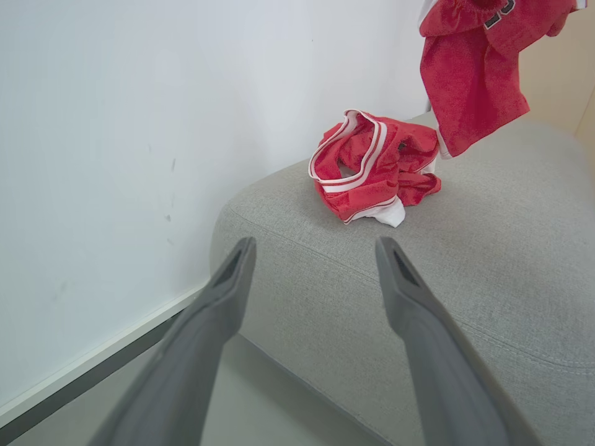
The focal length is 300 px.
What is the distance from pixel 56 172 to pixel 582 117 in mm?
1516

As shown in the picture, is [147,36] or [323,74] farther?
[323,74]

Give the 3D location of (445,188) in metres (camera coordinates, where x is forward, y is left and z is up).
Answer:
(0.454, -0.232, 0.054)

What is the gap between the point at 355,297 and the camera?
34.0cm

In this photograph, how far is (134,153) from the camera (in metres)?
0.47

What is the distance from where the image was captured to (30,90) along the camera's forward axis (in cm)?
35.5

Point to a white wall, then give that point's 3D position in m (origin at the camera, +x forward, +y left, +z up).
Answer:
(41, 124), at (0.374, 0.315, 0.121)

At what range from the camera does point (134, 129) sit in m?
0.46

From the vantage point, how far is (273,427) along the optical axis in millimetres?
478

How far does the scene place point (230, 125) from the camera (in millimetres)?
594

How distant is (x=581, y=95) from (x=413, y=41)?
621mm

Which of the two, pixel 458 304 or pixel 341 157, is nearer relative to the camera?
pixel 458 304

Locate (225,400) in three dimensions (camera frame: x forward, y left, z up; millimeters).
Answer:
(514, 127, -314)

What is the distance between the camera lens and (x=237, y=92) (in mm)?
581

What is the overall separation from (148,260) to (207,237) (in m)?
0.13

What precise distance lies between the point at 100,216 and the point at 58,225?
2.11 inches

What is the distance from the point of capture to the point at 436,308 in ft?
0.25

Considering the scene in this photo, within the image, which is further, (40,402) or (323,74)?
(323,74)
